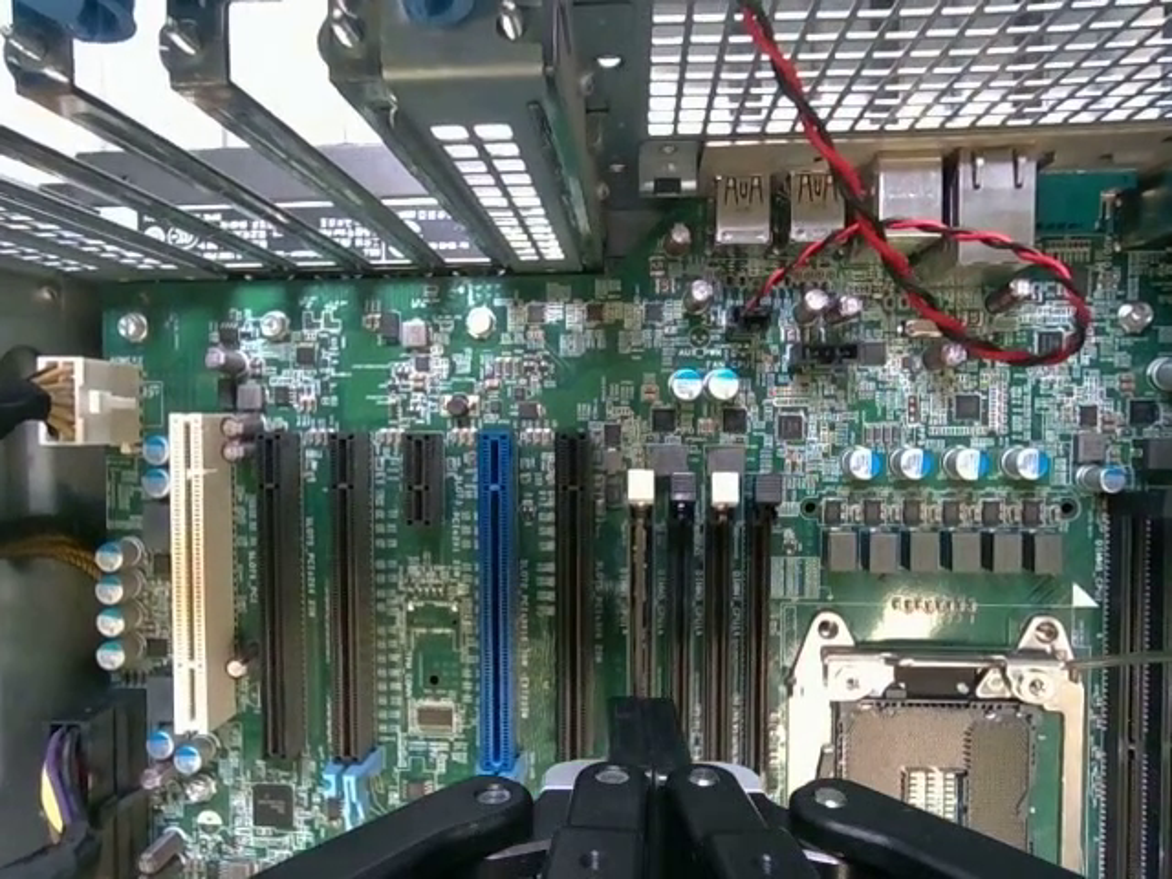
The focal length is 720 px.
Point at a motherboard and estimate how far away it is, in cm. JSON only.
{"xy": [429, 517], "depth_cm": 19.0}
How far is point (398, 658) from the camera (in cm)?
20.2
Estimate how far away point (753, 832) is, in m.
0.089
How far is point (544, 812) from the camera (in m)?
0.105
